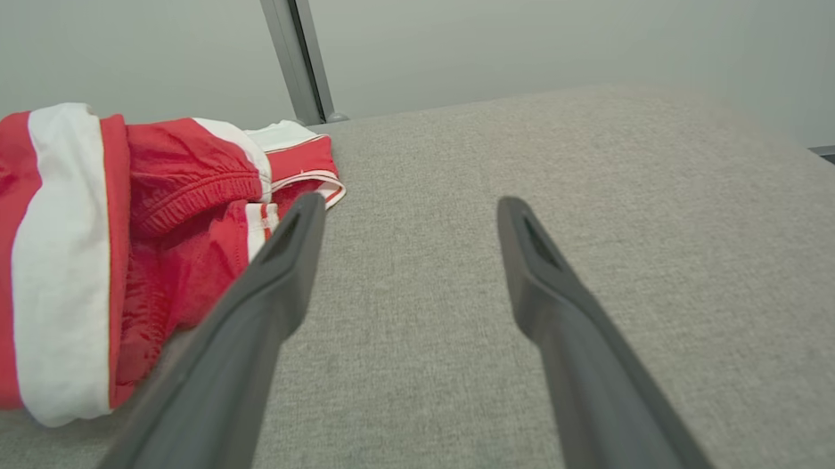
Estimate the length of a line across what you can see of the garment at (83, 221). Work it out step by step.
Physical span ~ 13.0 cm
Edge pixels: (2, 121), (173, 330)
Apparent span = sqrt((173 - 2)**2 + (330 - 121)**2) = 270 px
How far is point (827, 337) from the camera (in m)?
0.175
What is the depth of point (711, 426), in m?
0.154
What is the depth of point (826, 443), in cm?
14.4
